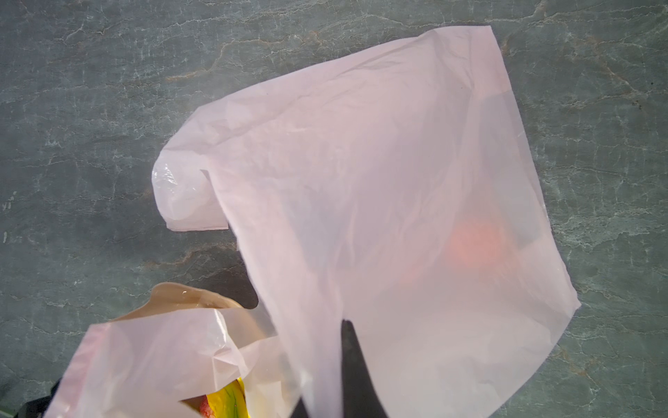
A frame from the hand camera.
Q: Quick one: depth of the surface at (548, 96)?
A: 286 millimeters
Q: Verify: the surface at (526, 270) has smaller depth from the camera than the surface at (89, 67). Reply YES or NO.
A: YES
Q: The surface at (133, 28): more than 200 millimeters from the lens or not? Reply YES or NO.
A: YES
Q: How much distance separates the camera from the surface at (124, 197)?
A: 356 millimeters
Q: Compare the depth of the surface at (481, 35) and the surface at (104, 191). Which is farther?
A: the surface at (104, 191)
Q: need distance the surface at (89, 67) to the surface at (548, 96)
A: 680 millimeters
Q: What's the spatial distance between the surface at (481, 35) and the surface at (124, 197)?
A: 547 millimeters
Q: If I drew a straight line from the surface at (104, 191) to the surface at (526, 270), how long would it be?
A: 588 millimeters
